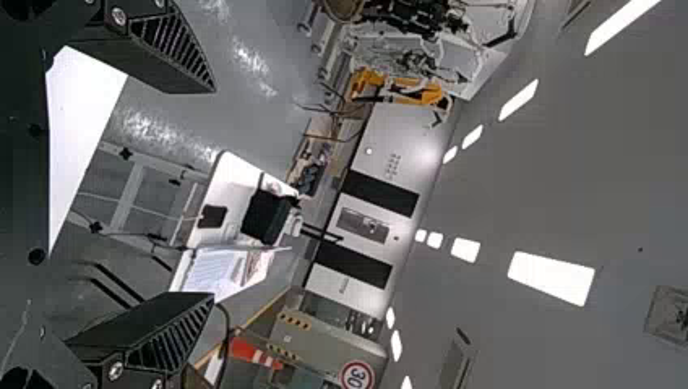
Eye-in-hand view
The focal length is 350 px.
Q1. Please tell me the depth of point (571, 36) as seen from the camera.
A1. 4036 millimetres

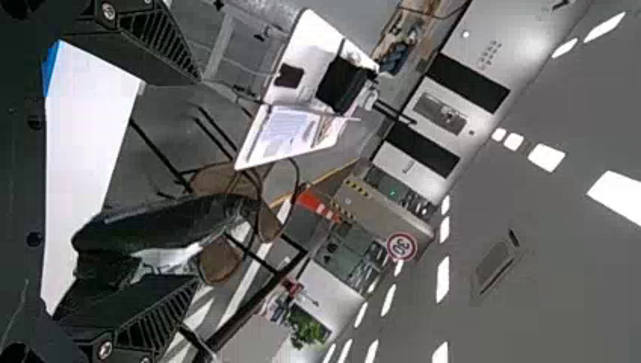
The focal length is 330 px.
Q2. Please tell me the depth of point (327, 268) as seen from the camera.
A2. 11189 millimetres

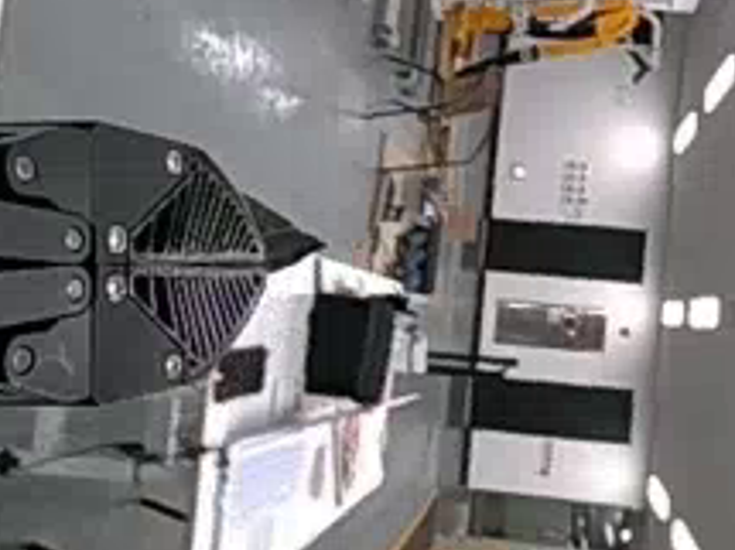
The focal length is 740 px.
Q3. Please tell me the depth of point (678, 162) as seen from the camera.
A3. 7742 millimetres

